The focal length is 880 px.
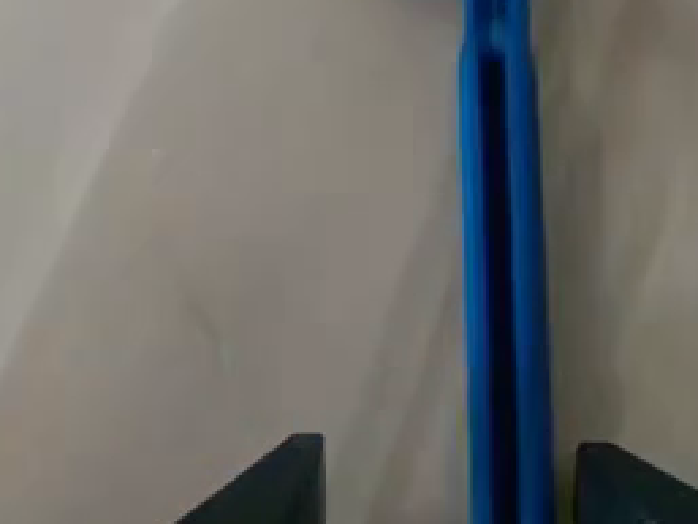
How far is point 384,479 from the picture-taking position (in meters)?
0.113

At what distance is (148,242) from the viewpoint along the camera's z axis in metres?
0.126

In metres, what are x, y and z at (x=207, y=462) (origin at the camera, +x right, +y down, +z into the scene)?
(-0.019, 0.027, 0.116)

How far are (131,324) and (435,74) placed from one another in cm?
5.5

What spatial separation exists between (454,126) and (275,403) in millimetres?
46

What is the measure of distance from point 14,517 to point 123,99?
6.1 cm

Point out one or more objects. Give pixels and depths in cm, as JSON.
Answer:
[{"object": "blue razor", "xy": [492, 310], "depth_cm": 11.2}]

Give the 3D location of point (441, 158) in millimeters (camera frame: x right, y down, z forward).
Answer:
(13, -14, 124)

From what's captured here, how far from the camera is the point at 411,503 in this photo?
11.2 cm

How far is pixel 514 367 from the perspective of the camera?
108mm

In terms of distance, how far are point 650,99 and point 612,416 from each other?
0.045m

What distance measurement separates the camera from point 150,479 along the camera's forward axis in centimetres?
11.6

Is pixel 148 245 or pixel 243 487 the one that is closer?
pixel 243 487

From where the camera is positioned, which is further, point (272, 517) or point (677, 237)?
point (677, 237)

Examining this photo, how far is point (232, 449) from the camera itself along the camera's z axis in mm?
116

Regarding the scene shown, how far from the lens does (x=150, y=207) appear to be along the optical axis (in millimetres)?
127

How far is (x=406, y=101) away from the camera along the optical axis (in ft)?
0.418

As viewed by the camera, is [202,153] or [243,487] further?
[202,153]
